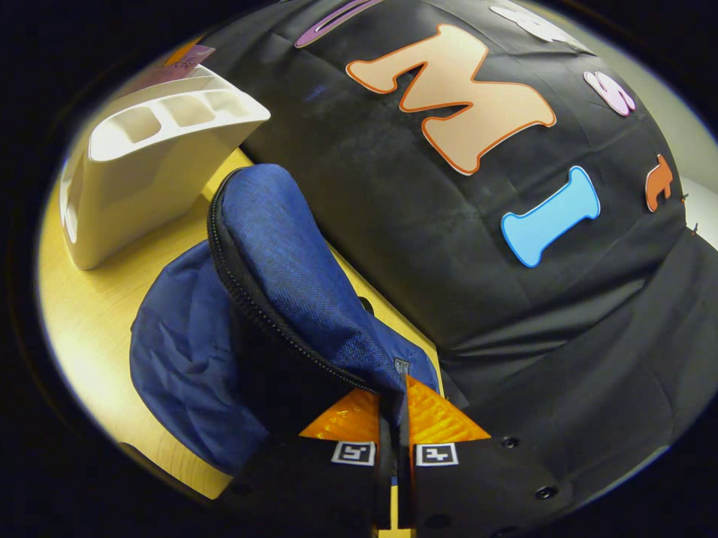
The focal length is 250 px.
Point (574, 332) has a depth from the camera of 52.0 cm.
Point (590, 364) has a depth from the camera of 43.0 cm.
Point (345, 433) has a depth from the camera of 7.2 cm.
